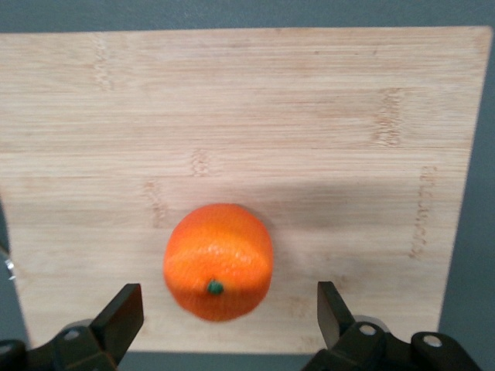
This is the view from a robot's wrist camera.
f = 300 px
In the frame, the wooden cutting board @ 336,131 relative to the orange @ 219,253 is on the right.
For the orange @ 219,253 versus the wooden cutting board @ 336,131 in the camera frame, the vertical direction is down.
